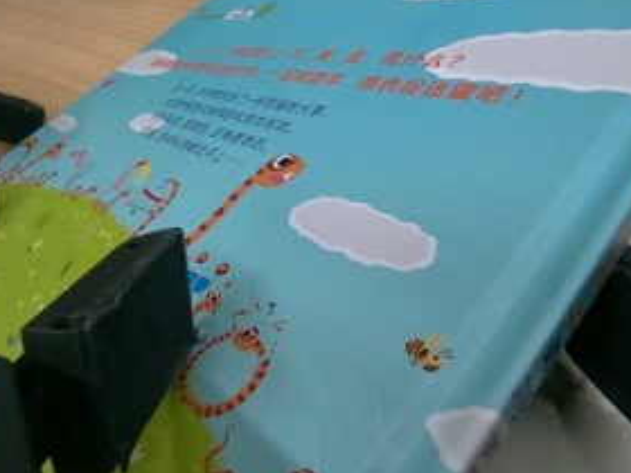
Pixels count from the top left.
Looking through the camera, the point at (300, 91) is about 16.0 cm away.
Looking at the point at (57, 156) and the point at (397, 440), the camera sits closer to the point at (397, 440).
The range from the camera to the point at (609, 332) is 7.9 cm.
